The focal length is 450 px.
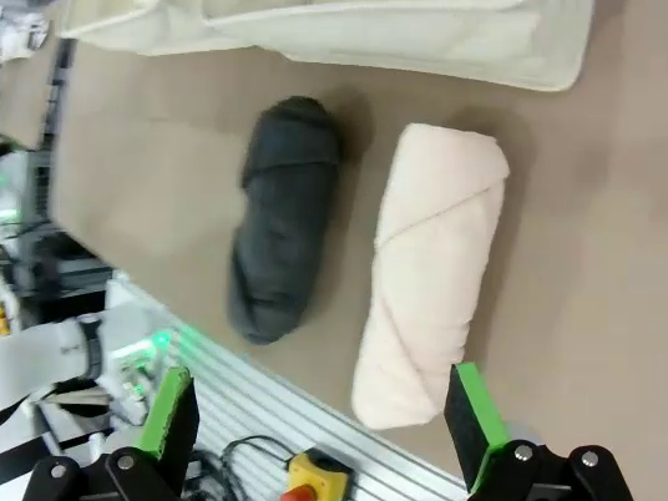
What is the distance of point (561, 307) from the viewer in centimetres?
29.1

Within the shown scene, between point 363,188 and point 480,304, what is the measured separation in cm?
13.8

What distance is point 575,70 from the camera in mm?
264

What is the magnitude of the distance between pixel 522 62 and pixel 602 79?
71 mm

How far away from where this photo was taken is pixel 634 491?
254 millimetres

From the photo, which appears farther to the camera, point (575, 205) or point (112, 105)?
point (112, 105)

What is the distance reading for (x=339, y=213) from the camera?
15.64 inches

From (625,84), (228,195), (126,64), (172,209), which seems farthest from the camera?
(126,64)

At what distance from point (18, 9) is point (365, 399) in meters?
4.39

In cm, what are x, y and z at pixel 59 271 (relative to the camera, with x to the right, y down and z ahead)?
(-128.2, 8.8, 184.3)

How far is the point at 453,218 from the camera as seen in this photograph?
0.884 ft

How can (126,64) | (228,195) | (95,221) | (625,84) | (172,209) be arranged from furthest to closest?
(95,221), (126,64), (172,209), (228,195), (625,84)

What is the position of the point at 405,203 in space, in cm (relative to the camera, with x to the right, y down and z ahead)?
(4.5, -3.0, 28.3)

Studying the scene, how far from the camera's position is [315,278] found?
1.363 feet

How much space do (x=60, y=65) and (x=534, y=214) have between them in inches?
64.93

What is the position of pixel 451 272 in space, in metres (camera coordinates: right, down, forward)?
(0.074, 0.013, 0.276)

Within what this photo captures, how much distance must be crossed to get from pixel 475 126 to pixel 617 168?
0.362ft

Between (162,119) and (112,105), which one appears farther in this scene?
(112,105)

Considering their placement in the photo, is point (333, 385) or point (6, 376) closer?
point (333, 385)

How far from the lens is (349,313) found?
39.9cm

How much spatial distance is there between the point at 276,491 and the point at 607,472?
0.71m

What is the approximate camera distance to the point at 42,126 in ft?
4.48

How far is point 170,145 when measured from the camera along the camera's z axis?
546 mm
